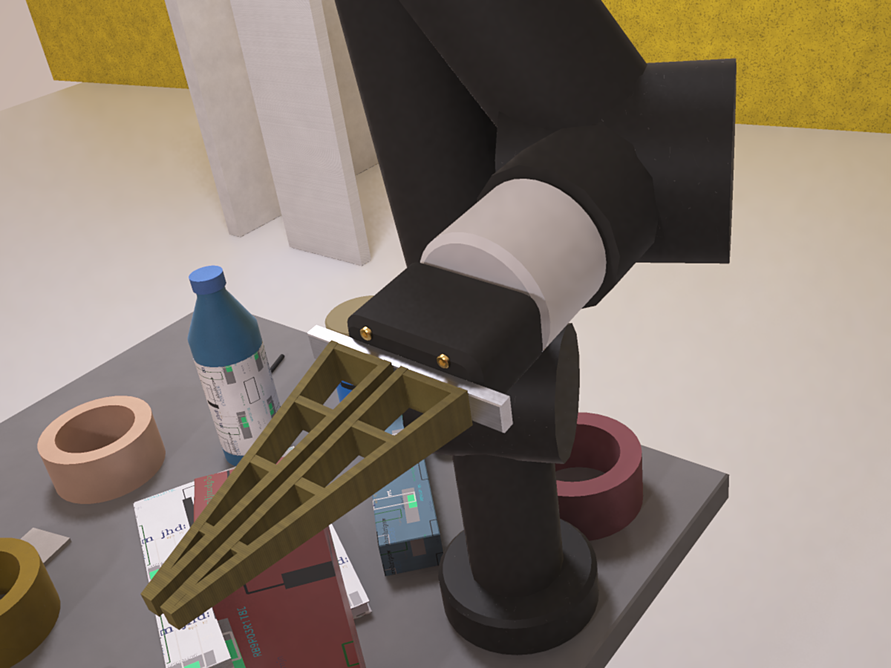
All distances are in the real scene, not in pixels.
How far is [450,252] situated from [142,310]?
2464mm

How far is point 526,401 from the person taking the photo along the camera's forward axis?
55.2cm

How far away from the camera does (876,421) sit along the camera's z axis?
5.947 ft

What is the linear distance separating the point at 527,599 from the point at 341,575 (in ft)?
0.455

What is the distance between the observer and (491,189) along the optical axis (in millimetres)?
384

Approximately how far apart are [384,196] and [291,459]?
9.564ft

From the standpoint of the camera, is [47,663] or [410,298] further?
[47,663]

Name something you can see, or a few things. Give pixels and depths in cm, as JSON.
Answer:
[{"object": "bottle", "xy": [230, 364], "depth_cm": 82.4}]

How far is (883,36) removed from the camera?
2.911 m

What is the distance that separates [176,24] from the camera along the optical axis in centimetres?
268.2

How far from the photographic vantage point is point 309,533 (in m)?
0.278

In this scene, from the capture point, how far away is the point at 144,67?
192.05 inches

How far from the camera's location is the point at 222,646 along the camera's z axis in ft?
2.235

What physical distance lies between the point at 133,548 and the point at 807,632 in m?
1.058

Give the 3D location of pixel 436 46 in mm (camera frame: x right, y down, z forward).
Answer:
(-4, -125, 400)

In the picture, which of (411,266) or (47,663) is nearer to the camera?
(411,266)

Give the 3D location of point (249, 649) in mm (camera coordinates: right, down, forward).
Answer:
(-114, 183, 537)

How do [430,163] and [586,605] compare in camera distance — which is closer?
[430,163]
